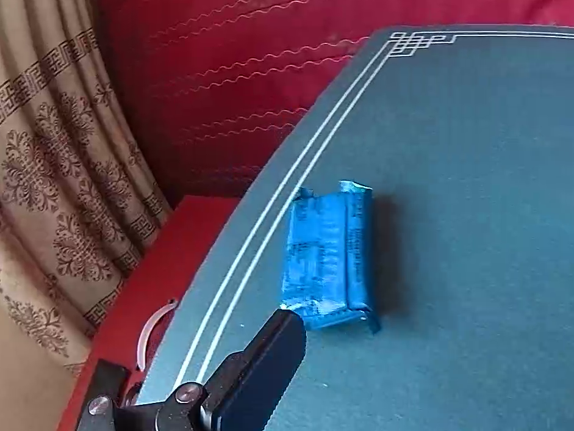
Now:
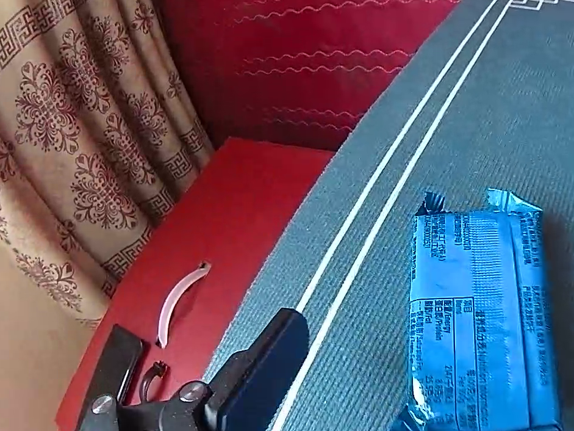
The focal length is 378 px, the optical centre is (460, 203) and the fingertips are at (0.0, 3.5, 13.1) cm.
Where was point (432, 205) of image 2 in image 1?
[304, 195]
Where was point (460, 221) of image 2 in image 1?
[317, 200]
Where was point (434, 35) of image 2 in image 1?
[330, 87]
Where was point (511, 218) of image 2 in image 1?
[348, 194]
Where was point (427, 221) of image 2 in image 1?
[298, 202]
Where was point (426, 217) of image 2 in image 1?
[298, 200]
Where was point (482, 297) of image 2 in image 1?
[324, 238]
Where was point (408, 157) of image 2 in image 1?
[300, 174]
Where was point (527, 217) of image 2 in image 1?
[359, 192]
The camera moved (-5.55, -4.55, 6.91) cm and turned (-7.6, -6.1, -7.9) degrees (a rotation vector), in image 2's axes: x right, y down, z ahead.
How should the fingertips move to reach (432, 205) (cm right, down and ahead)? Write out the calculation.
Match in image 1: (304, 195)
Lens distortion: too large to triangulate
Depth ~ 14.8 cm
Right of the camera = (x - centre x) * depth / focal length = (432 - 460) * 14.8 / 378 = -1.1 cm
Down from the camera = (y - centre y) * depth / focal length = (205 - 203) * 14.8 / 378 = 0.1 cm
Offset = (right, down, depth) - fingertips = (-1.1, 0.1, 14.8) - (0.0, 3.5, 13.1) = (-1.1, -3.4, 1.7) cm
Between the fingers? no
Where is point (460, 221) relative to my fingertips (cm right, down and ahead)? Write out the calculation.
Match in image 1: (317, 200)
Lens distortion: too large to triangulate
Depth ~ 13.6 cm
Right of the camera = (x - centre x) * depth / focal length = (460 - 460) * 13.6 / 378 = 0.0 cm
Down from the camera = (y - centre y) * depth / focal length = (221 - 203) * 13.6 / 378 = 0.6 cm
Offset = (right, down, depth) - fingertips = (0.0, 0.6, 13.6) - (0.0, 3.5, 13.1) = (0.0, -2.9, 0.5) cm
Between the fingers? no
